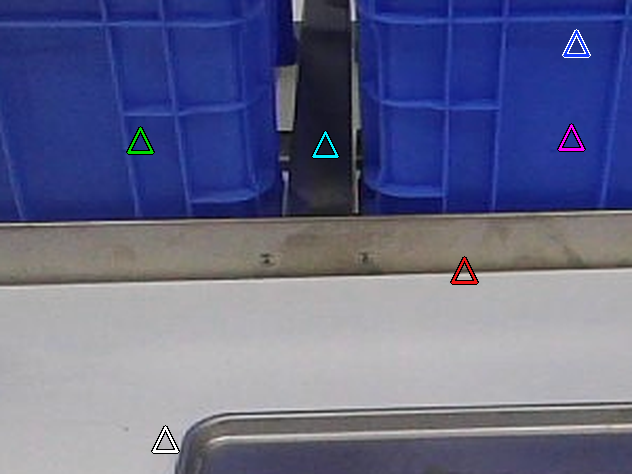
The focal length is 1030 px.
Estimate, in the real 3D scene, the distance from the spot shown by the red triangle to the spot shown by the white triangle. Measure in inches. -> 8.7 inches
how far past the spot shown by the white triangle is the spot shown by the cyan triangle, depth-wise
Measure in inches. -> 8.4 inches
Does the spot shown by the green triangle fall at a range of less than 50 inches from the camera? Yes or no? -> yes
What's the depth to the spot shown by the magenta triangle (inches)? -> 22.6 inches
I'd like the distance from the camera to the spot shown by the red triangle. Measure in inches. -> 23.9 inches
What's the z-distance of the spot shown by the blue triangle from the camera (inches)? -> 21.4 inches
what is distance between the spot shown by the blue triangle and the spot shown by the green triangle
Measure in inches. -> 9.5 inches
